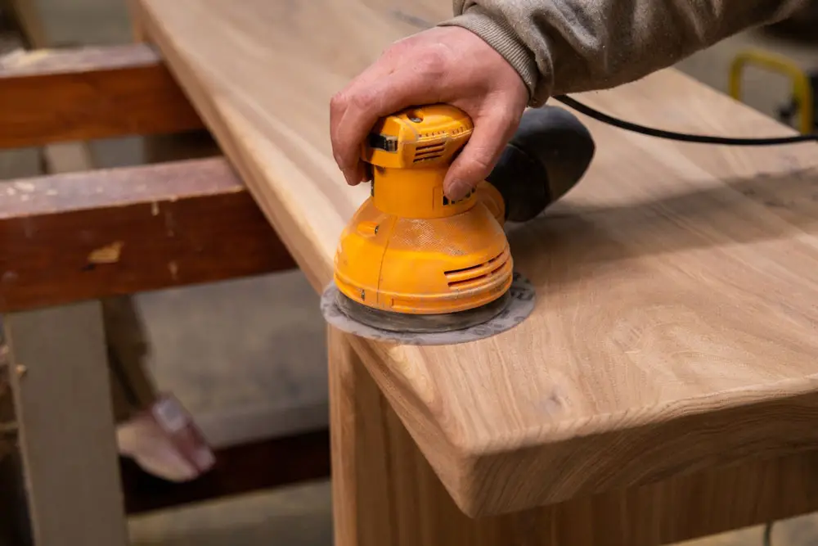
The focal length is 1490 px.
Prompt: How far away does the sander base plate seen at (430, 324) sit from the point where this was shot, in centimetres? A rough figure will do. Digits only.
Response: 90

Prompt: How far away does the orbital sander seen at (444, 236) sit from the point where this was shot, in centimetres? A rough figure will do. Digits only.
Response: 90

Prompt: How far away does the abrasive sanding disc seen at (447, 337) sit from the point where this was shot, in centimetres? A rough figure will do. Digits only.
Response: 90

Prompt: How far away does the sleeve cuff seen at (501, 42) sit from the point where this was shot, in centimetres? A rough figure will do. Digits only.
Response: 90

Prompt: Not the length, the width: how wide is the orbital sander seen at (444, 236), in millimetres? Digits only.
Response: 139

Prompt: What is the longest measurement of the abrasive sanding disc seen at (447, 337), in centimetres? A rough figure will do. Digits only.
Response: 12

